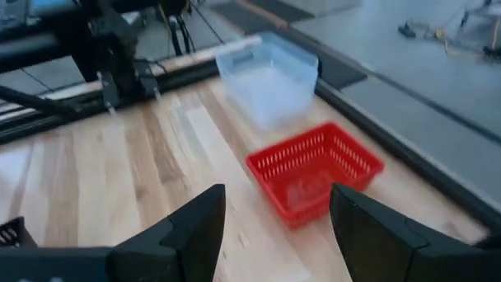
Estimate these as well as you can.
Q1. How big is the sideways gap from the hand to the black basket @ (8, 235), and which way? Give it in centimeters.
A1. 33.9 left

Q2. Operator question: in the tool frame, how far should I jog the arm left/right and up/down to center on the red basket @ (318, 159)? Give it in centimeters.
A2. 9.3 right, then 10.9 down

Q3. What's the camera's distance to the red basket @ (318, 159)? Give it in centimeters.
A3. 43.6

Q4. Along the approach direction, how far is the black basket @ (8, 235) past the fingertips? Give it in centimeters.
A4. 19.7

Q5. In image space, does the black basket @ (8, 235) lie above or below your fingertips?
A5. below

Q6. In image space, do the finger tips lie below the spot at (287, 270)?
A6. no

